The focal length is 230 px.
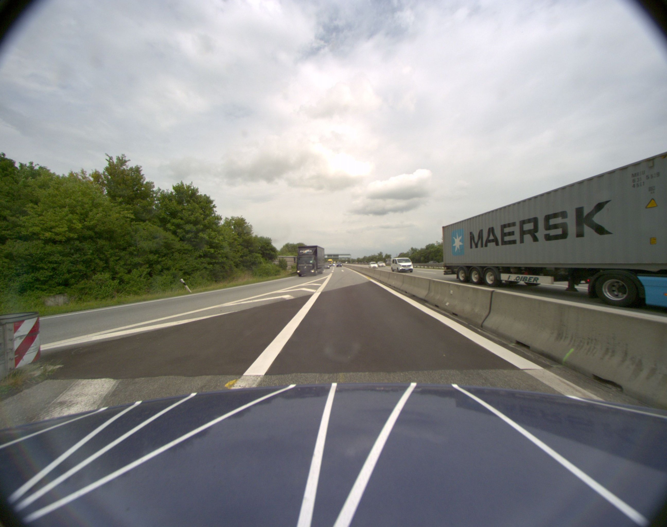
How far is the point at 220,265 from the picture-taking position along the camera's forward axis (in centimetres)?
2342

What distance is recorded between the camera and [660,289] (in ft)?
19.0

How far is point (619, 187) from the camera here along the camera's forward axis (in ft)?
23.1

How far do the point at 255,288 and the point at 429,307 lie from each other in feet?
43.4

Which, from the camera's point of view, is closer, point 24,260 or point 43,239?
point 24,260

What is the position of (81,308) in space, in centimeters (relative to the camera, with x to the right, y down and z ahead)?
(-1147, 191, 1059)

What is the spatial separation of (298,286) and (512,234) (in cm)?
1272

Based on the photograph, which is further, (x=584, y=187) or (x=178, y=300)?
(x=178, y=300)

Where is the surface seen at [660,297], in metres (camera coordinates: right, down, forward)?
(8.03, 0.78, 5.79)

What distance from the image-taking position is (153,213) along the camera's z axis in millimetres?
18808

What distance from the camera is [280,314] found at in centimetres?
777

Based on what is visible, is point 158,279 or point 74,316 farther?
point 158,279

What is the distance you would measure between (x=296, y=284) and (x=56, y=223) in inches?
548

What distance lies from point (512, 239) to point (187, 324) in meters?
13.3

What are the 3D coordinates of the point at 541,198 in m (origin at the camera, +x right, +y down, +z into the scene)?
(7.95, -2.59, 9.00)

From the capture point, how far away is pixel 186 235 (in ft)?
65.3

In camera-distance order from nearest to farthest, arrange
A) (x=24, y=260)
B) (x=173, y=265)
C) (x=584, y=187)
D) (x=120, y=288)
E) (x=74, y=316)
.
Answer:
1. (x=584, y=187)
2. (x=74, y=316)
3. (x=24, y=260)
4. (x=120, y=288)
5. (x=173, y=265)

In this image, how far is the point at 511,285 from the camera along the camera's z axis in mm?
13021

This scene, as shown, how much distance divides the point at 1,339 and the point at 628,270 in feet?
44.4

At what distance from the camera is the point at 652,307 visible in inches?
235

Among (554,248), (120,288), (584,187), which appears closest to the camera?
(584,187)

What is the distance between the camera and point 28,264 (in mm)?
11583

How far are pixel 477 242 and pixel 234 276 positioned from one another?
68.9 ft
